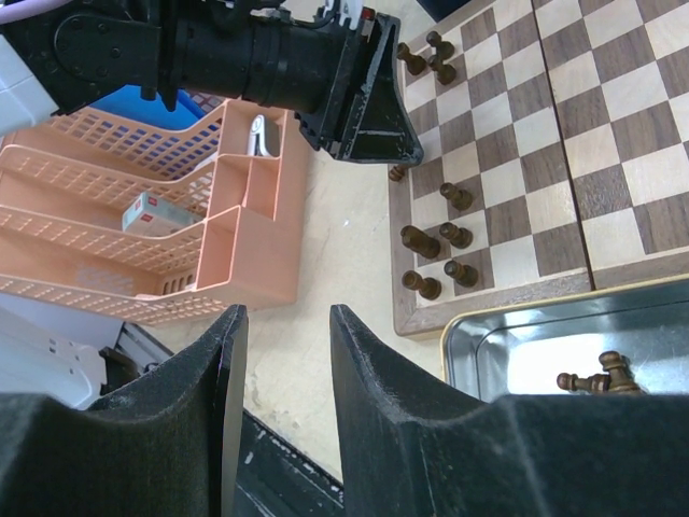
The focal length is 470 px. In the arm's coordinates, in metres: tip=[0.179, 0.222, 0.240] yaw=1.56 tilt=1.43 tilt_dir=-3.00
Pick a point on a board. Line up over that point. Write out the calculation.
Board: pixel (580, 126)
Spot straight below the gripper: (548, 398)
Error right in the image ~ 0.062 m
Error up in the image ~ 0.167 m
Image right, in the arm's axes = (cos(yaw), sin(yaw)) = (cos(1.56), sin(1.56)) = (0.011, 1.000)
Image up, in the arm's axes = (-sin(yaw), cos(yaw)) = (-1.000, 0.011)
Move = error right * image right + error up * image up = 0.062 * (0.011, 1.000) + 0.167 * (-1.000, 0.011) = (-0.166, 0.064) m
Target = tip + move = (0.179, 0.222) + (-0.166, 0.064) = (0.013, 0.286) m
Length of the move = sqrt((-0.166)**2 + 0.064**2) = 0.178 m
Lined up before the move (within 0.02 m)? 0.178 >= 0.02, so no
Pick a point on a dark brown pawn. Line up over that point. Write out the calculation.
Dark brown pawn: pixel (427, 285)
Spot straight below the gripper: (548, 398)
Error right in the image ~ -0.060 m
Error up in the image ~ 0.088 m
Image right, in the arm's axes = (cos(yaw), sin(yaw)) = (cos(1.56), sin(1.56)) = (0.011, 1.000)
Image up, in the arm's axes = (-sin(yaw), cos(yaw)) = (-1.000, 0.011)
Move = error right * image right + error up * image up = -0.060 * (0.011, 1.000) + 0.088 * (-1.000, 0.011) = (-0.089, -0.059) m
Target = tip + move = (0.179, 0.222) + (-0.089, -0.059) = (0.090, 0.163) m
Length of the move = sqrt((-0.089)**2 + (-0.059)**2) = 0.107 m
Lined up before the move (within 0.02 m)? 0.107 >= 0.02, so no
